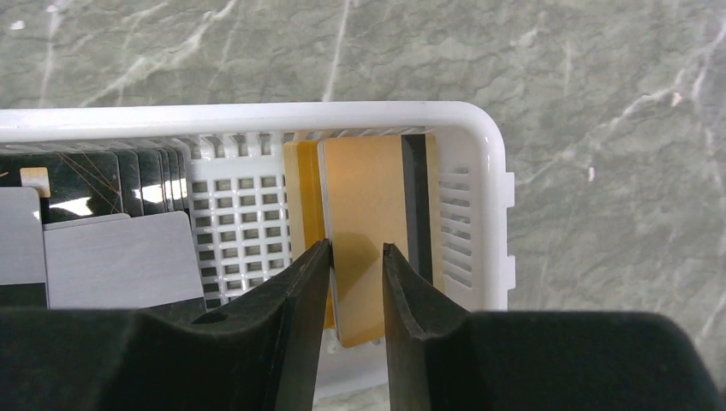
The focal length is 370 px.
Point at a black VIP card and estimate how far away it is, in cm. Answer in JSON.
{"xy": [127, 156], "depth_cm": 14.6}
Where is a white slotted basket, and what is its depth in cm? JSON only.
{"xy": [38, 132], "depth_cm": 11.0}
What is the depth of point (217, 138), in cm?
15.4
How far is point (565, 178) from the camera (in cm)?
20.6
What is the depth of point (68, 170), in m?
0.140
